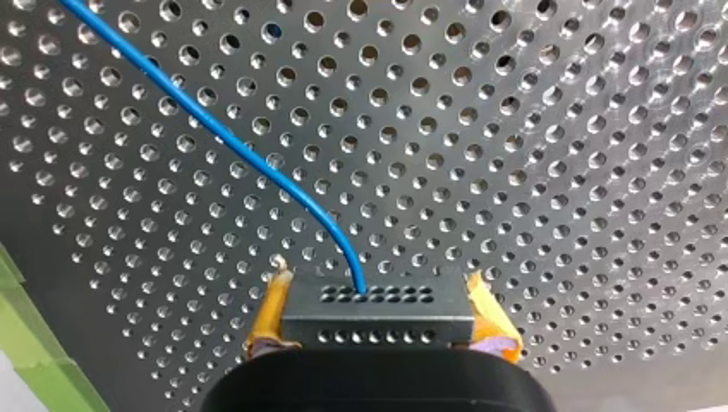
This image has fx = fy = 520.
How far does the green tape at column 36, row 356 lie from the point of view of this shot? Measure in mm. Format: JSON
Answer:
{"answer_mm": 342}
